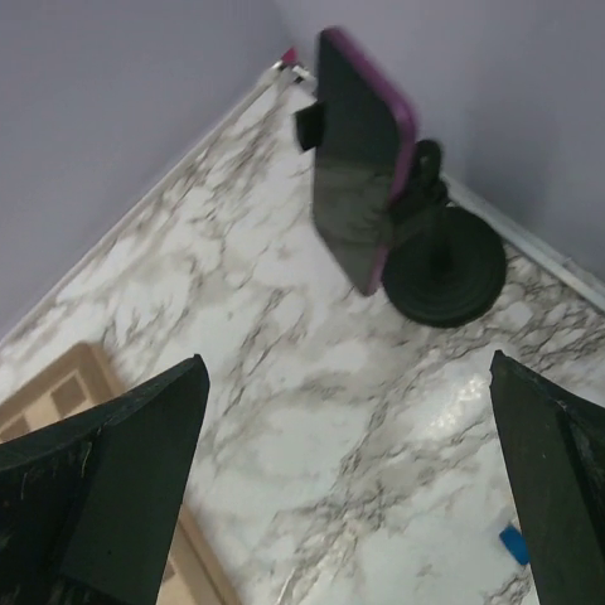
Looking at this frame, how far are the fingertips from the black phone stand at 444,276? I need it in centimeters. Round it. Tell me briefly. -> Around 30cm to the black phone stand at 444,276.
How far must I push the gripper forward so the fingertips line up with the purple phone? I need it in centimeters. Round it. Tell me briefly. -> 12cm in the pointing direction.
